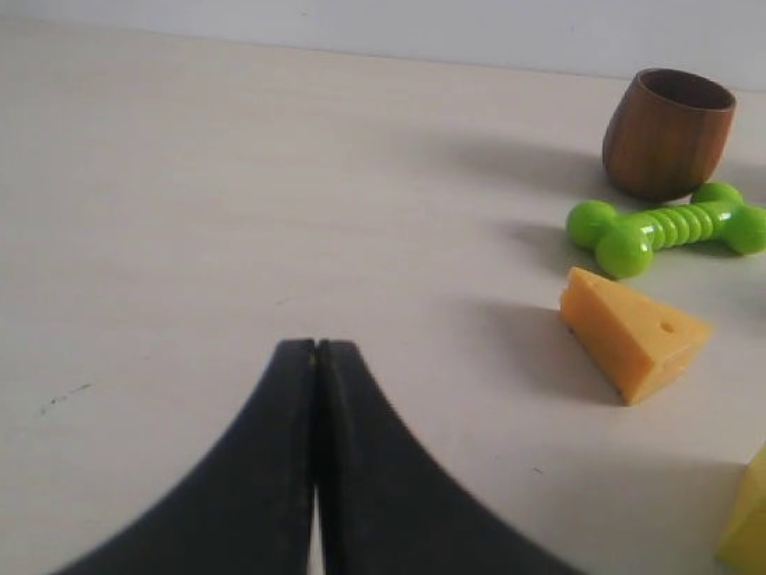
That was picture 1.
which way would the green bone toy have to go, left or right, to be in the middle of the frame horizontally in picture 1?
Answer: left
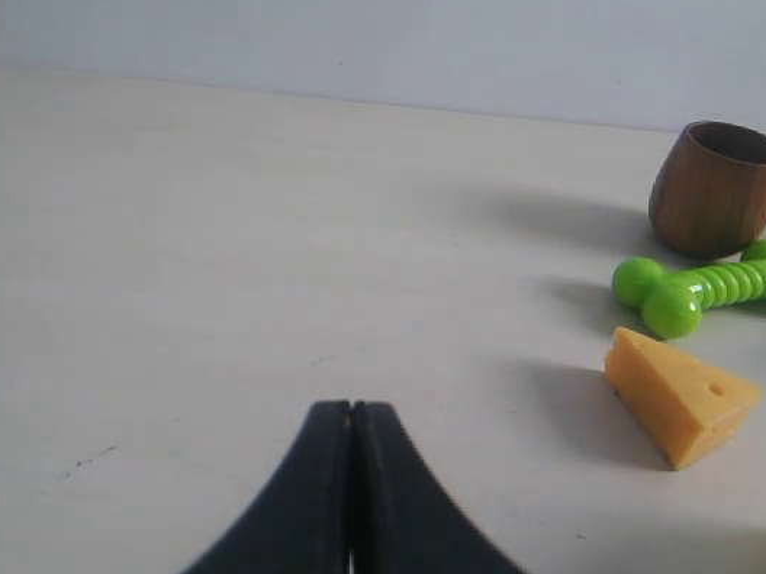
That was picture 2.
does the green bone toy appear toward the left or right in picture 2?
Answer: right
